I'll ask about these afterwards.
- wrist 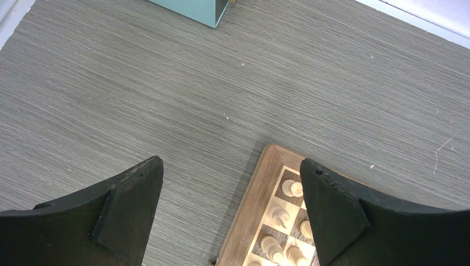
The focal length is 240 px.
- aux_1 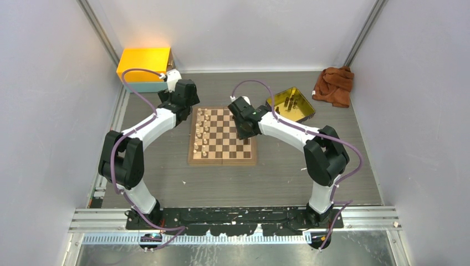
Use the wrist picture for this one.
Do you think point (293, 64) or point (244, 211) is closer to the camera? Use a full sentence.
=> Of point (293, 64) and point (244, 211), the lower depth value goes to point (244, 211).
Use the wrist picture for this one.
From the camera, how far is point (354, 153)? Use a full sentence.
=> The depth of point (354, 153) is 0.290 m.
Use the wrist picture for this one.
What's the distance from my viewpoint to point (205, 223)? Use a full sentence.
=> Point (205, 223) has a depth from the camera of 0.265 m.
